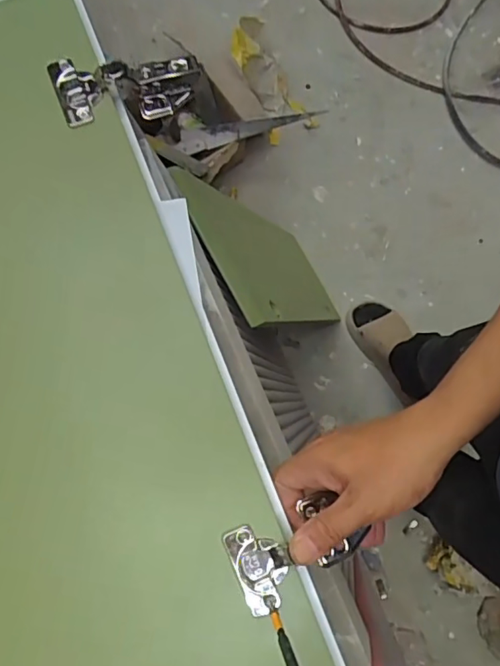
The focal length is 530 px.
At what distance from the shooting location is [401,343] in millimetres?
1231

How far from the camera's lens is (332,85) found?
1.44m

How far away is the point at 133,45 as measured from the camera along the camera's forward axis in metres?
1.50

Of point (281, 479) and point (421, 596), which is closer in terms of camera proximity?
point (281, 479)

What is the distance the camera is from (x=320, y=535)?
363 mm

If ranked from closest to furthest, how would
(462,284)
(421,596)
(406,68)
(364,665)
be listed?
(364,665) → (421,596) → (462,284) → (406,68)

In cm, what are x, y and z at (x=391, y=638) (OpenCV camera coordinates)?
(32.2, 69.3, 117.0)

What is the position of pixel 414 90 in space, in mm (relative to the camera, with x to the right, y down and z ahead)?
(451, -662, 1464)

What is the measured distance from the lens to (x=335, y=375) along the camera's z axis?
1315 millimetres

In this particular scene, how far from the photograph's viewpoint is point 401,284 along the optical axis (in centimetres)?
136.6

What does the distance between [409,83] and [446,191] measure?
1.077 ft

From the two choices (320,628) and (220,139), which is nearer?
(320,628)

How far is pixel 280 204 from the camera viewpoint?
4.501 feet

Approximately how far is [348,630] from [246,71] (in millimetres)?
1259

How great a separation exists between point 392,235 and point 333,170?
0.760 feet

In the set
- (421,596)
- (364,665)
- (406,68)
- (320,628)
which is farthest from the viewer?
(406,68)

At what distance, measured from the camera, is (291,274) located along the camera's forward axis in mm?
1049

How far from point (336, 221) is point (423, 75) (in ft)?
1.69

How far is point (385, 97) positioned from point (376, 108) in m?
0.05

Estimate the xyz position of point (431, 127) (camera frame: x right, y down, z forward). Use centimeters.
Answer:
(48.8, -55.2, 143.3)

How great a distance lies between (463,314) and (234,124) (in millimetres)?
720

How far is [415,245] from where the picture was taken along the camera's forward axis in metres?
1.40
